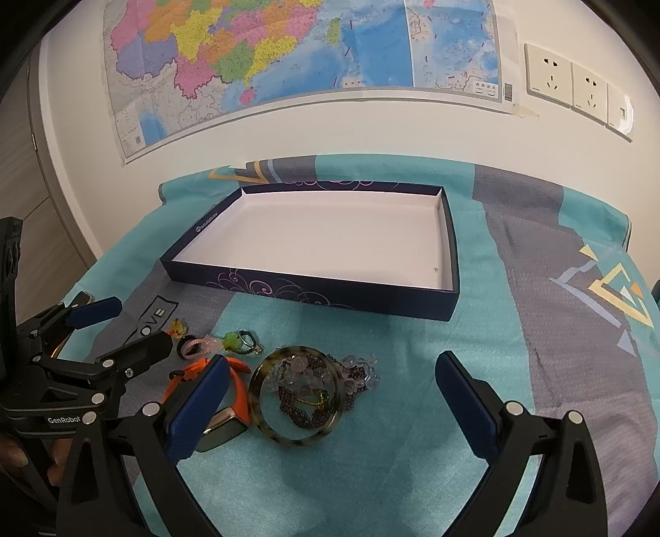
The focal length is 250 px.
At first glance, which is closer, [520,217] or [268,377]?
[268,377]

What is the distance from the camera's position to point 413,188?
28.9cm

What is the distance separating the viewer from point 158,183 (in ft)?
1.731

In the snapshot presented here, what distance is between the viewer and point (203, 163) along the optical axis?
1.491 feet

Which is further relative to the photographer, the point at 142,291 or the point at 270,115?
the point at 270,115

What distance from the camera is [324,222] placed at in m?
0.295

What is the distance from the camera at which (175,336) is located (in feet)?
0.629

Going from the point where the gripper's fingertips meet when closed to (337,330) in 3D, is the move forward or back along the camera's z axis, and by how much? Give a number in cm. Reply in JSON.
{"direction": "forward", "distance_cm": 5.5}

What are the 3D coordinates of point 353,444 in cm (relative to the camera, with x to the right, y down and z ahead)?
(1.3, 9.0, 12.3)

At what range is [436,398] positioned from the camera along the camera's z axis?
0.443 feet

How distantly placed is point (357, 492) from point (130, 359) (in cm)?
14.1

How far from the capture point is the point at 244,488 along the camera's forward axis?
10.6cm

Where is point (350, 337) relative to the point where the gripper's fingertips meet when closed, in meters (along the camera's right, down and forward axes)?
(0.012, 0.000, 0.049)

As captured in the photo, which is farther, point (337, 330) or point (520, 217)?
point (520, 217)

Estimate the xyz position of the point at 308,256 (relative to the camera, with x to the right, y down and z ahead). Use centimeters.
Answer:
(-2.3, -2.9, 25.1)

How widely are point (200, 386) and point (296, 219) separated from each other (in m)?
0.259

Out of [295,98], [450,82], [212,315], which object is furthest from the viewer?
[295,98]

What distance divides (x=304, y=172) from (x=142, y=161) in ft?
1.664

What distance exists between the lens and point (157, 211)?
46.7 cm

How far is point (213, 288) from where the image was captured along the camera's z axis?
9.34 inches

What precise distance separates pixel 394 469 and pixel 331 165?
1.301 feet

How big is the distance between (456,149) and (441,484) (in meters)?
0.401

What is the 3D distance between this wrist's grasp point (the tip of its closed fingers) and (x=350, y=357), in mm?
32

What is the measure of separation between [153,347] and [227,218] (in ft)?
0.842

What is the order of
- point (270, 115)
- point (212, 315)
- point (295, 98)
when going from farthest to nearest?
point (270, 115), point (295, 98), point (212, 315)

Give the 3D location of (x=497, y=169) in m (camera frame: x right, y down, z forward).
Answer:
(0.255, -0.178, 0.296)

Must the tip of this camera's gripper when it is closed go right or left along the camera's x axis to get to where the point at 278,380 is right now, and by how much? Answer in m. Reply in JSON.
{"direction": "left", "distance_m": 0.035}
